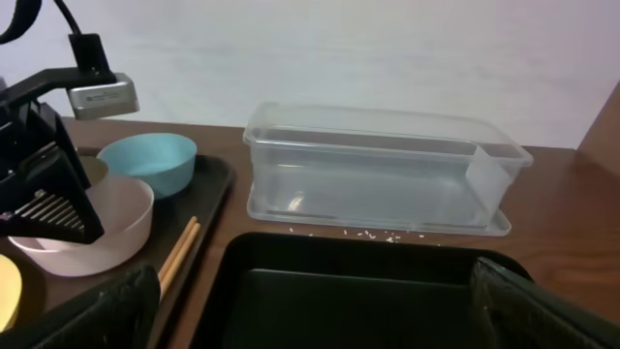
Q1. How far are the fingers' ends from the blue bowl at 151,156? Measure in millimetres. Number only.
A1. 424

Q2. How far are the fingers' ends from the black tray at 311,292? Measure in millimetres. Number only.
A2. 212

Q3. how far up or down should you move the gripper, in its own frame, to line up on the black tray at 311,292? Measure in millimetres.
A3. down: 151

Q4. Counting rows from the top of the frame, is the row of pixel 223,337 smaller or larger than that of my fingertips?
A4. larger

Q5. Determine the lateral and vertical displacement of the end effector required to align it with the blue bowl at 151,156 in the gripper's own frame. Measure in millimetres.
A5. left: 226 and down: 94

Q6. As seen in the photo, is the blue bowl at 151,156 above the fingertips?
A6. yes

